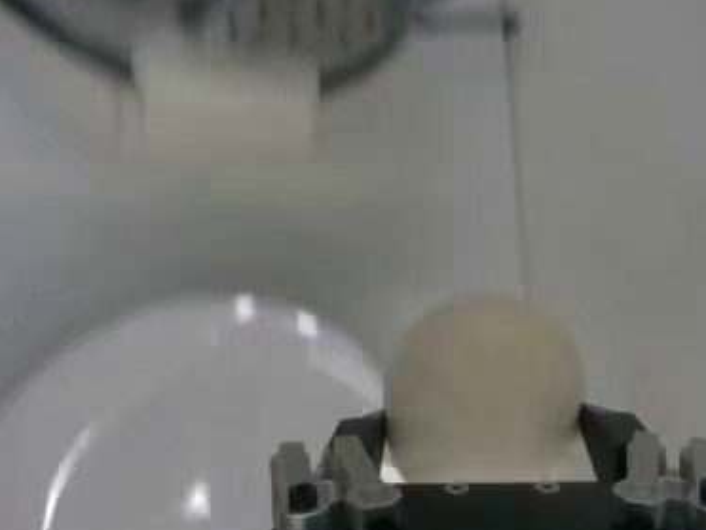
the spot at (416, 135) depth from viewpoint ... 0.58 m.
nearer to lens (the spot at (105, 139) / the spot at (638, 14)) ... The spot at (105, 139).
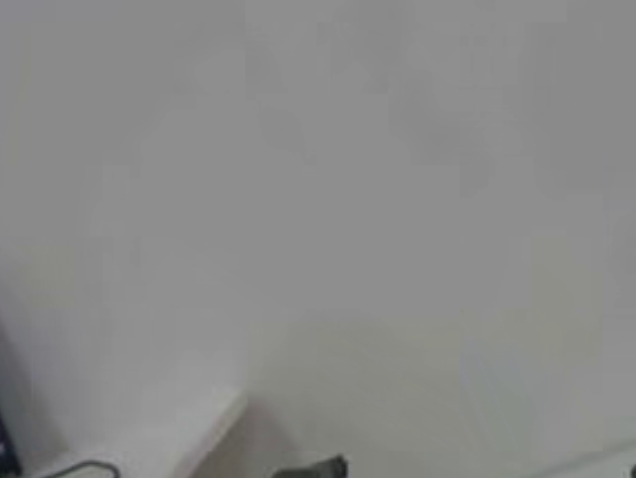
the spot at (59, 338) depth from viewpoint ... 0.82 m.
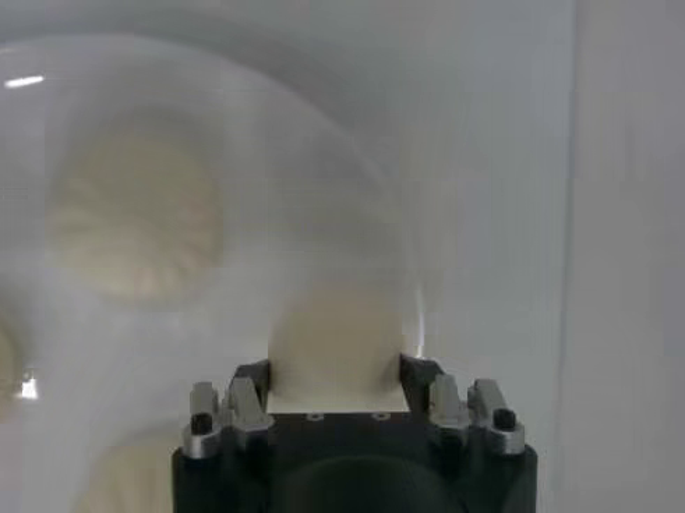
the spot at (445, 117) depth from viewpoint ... 0.30 m.
